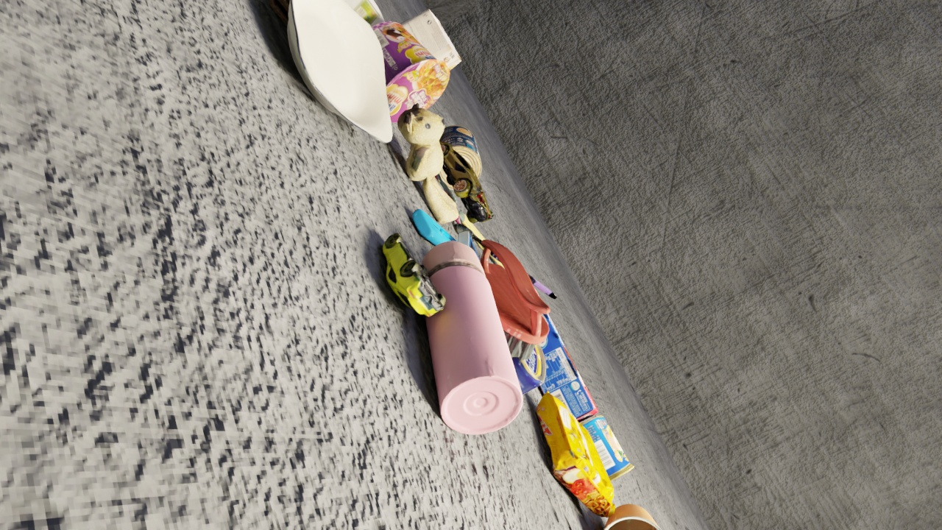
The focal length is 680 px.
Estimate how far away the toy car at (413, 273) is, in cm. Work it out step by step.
Opposite edges: (384, 243), (435, 314)
Actual size across the line of sight ≈ 7.6 cm
Size in the image = sqrt((435 - 384)^2 + (314 - 243)^2) = 87 px
Distance = focal length * actual size / size in the image = 680 * 7.6 / 87 = 59.4 cm
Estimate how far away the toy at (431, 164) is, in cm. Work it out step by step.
Opposite edges: (417, 105), (437, 221)
Actual size across the line of sight ≈ 15.1 cm
Size in the image = sqrt((437 - 417)^2 + (221 - 105)^2) = 118 px
Distance = focal length * actual size / size in the image = 680 * 15.1 / 118 = 87.0 cm
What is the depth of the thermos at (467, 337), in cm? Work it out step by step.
Opposite edges: (453, 240), (484, 434)
Actual size across the line of sight ≈ 17.4 cm
Size in the image = sqrt((484 - 453)^2 + (434 - 240)^2) = 196 px
Distance = focal length * actual size / size in the image = 680 * 17.4 / 196 = 60.4 cm
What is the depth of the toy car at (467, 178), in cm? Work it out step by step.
Opposite edges: (443, 143), (485, 220)
Actual size across the line of sight ≈ 12.6 cm
Size in the image = sqrt((485 - 443)^2 + (220 - 143)^2) = 88 px
Distance = focal length * actual size / size in the image = 680 * 12.6 / 88 = 97.4 cm
